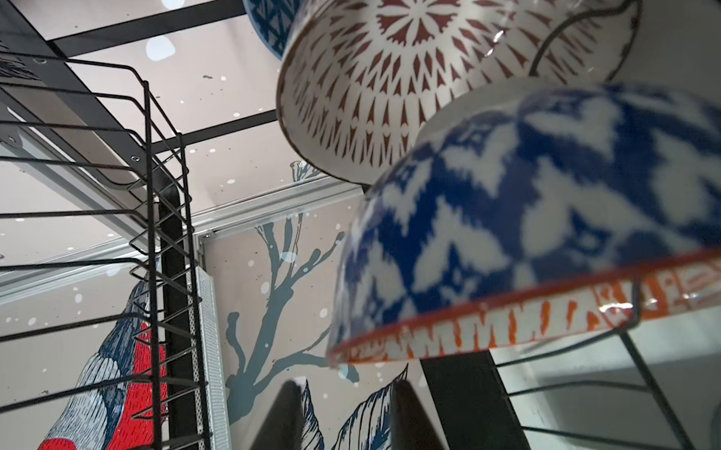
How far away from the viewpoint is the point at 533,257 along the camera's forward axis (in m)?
0.055

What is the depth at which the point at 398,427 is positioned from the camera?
0.280ft

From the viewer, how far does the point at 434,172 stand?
0.234 ft

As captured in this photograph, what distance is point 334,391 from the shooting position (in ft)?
2.040

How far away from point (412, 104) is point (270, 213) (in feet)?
1.863

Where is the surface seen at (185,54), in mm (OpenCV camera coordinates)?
(-202, -185, 407)

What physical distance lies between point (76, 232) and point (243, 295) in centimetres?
29.4

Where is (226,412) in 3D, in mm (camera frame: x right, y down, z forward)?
(-200, 256, 572)

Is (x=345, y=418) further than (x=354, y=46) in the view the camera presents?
Yes

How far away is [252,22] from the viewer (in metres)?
0.150

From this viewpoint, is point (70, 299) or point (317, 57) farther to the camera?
point (70, 299)

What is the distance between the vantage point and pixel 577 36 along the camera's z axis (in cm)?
12.5

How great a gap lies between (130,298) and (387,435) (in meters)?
0.488

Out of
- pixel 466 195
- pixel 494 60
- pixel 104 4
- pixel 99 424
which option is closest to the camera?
pixel 466 195

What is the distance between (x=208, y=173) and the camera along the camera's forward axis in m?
0.601

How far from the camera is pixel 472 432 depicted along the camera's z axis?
10.23 inches

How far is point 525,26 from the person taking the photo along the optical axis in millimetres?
140

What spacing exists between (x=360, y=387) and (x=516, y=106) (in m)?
0.611

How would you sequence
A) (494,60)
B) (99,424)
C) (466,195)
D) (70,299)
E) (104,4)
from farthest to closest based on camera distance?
(70,299) → (99,424) → (104,4) → (494,60) → (466,195)

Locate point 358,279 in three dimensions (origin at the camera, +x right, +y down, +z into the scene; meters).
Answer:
(-0.001, 0.010, 0.078)

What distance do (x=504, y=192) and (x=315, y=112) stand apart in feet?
0.333

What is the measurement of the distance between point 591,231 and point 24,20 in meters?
0.251
